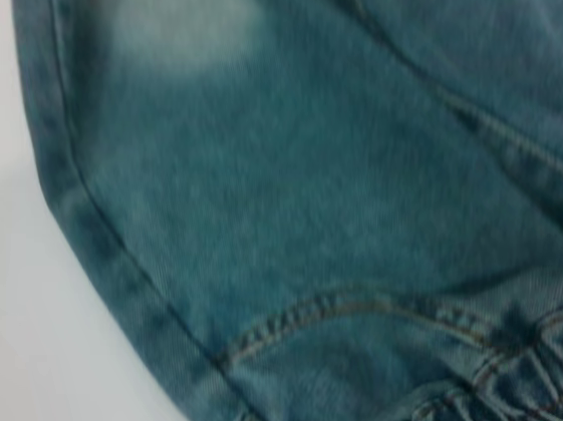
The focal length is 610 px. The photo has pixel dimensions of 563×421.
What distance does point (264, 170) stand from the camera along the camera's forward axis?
0.952 ft

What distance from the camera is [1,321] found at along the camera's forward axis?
0.952 feet

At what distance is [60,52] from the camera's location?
31.9cm

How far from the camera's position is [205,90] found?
304 millimetres

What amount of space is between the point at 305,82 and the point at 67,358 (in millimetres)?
170

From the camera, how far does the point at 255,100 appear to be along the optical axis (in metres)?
0.30

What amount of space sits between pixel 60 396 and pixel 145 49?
17.3cm

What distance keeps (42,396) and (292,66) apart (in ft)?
0.63

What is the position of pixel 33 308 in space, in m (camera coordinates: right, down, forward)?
(-0.117, 0.046, 0.290)

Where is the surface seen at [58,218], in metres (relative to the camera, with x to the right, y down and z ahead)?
(-0.109, 0.004, 0.301)

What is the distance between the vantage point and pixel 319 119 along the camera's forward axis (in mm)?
292

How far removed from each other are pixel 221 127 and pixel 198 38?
0.05m

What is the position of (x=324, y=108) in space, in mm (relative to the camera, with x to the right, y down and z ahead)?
(21, -49, 292)

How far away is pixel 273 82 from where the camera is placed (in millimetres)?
299

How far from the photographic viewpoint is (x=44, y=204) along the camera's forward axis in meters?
0.30

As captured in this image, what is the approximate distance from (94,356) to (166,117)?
0.390 ft

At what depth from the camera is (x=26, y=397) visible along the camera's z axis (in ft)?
0.91
